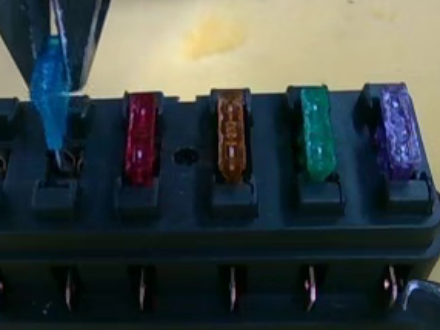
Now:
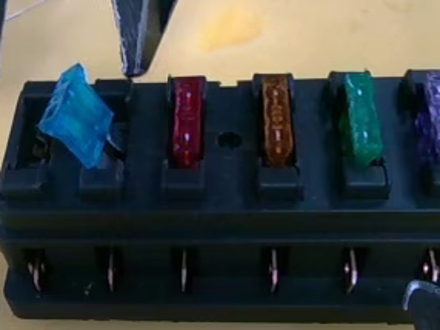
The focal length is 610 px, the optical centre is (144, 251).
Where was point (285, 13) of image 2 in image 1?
[270, 21]
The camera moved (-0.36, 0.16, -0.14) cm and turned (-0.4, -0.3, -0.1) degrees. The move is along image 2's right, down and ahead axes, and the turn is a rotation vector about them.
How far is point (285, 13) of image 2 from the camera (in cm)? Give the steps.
Same point in image 1: (270, 21)
Lens distortion: small
With the camera's turn undone = (270, 21) rotated by (0.4, 0.3, 0.1) degrees = (274, 16)
Disparity in x = 274 - 285 = -11 px
Pixels from centre = 274 - 144 = 130 px
Depth = (focal length * move right - pixels from centre * move ahead) / disparity = (610 * (-0.36) - 130 * (-0.14)) / (-11) = (-219.6 - (-18.2)) / (-11) = -201.4 / (-11) = 18.3 cm
